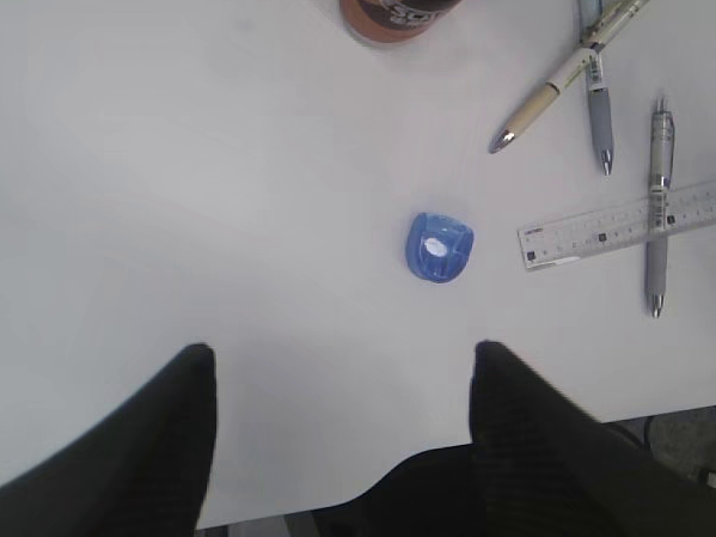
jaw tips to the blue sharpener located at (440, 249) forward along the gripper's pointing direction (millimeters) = 223
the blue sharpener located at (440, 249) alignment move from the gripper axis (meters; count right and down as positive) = (+0.06, +0.06)
